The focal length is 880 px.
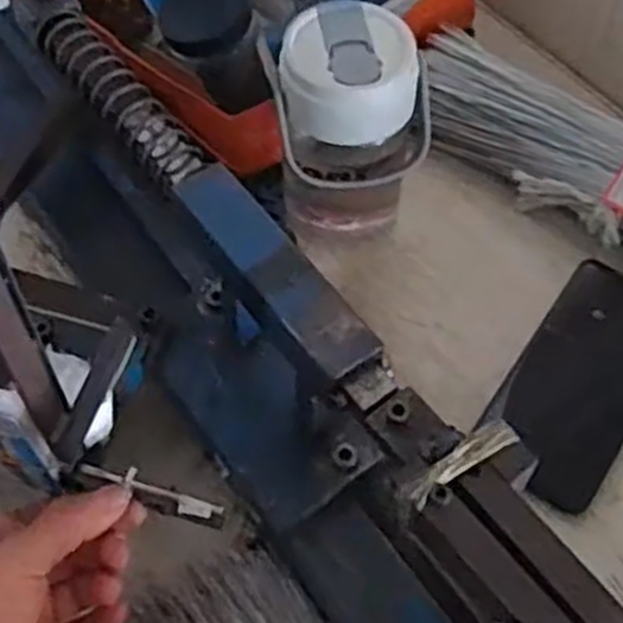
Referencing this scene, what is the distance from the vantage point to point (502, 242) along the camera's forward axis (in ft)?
1.96

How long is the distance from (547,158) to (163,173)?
274mm

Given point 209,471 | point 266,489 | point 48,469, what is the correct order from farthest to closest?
point 209,471, point 266,489, point 48,469

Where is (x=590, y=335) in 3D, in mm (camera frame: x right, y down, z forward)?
(176, 14, 551)

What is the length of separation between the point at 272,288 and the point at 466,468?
0.383 ft

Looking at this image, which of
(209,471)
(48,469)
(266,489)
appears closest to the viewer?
(48,469)

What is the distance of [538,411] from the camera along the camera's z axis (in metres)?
0.53

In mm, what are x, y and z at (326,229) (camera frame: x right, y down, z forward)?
(11, -57, 603)

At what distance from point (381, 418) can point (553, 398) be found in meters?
0.20

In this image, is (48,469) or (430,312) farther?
(430,312)

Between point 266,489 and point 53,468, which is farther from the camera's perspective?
point 266,489

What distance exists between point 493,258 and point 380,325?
0.09 meters

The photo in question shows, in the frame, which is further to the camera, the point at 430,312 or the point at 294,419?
the point at 430,312

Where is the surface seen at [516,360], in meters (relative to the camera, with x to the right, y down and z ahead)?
(0.129, 0.029, 0.551)

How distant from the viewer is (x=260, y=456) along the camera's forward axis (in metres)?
0.47

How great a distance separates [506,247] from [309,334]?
0.26 m

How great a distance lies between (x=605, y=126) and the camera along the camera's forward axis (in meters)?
0.56

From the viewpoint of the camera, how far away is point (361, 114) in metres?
0.49

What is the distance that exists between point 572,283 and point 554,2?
239 millimetres

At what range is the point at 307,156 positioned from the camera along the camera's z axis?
1.701 feet

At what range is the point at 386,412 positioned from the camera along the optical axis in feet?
1.22

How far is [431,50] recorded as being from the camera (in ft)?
2.01

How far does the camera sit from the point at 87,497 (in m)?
0.42
